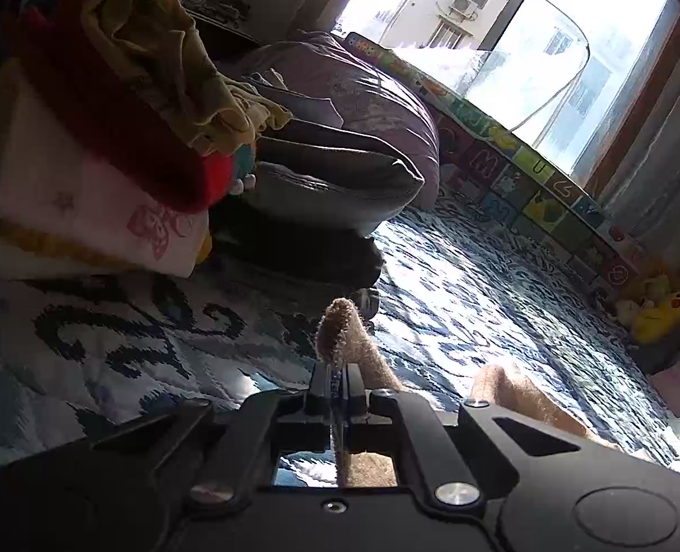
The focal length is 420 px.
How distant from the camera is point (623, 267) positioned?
5.369ft

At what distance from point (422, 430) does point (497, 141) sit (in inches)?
67.50

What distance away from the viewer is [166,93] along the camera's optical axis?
190mm

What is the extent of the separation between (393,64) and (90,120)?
1.577 metres

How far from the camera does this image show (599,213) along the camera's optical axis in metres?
1.568

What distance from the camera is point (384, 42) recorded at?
1.530 meters

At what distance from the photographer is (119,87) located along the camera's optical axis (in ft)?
0.611

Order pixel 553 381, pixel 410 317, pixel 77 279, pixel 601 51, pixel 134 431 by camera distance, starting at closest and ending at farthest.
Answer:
pixel 134 431, pixel 77 279, pixel 410 317, pixel 553 381, pixel 601 51

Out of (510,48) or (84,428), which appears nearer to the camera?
(84,428)

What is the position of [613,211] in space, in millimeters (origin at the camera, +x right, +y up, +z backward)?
(1218, 286, -1549)

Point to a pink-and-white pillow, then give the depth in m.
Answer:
(93, 211), 0.205 m

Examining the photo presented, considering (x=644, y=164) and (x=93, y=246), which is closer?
(x=93, y=246)

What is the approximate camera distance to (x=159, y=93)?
0.189 metres

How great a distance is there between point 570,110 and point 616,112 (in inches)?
9.90

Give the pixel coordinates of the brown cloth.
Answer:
(353, 348)

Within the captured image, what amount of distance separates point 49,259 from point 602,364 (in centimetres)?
123.6

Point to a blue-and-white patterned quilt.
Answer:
[473, 295]

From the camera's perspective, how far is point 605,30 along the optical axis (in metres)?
1.380

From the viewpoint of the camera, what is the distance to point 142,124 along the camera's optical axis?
19.6cm

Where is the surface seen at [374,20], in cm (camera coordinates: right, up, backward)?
(14.5, 106.6, -150.2)
